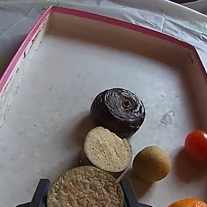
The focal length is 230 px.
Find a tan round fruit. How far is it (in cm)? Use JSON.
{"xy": [151, 164], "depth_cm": 14.7}
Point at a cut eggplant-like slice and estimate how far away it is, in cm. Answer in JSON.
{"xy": [85, 205], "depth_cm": 9.8}
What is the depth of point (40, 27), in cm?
22.2
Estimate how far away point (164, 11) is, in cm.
35.6
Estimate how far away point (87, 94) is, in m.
0.202
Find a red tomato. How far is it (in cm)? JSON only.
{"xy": [201, 145], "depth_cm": 16.4}
